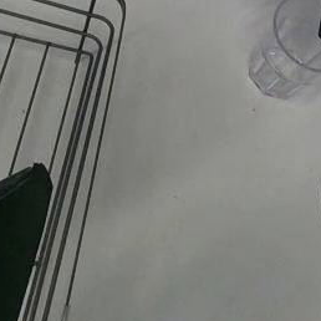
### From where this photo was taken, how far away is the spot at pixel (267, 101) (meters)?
0.506

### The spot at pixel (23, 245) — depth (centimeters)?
13.6

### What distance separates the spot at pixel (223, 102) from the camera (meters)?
0.495

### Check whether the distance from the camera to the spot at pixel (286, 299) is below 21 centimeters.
No.

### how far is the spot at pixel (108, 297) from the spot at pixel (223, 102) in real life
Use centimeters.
21.7

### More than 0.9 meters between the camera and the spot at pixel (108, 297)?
No.

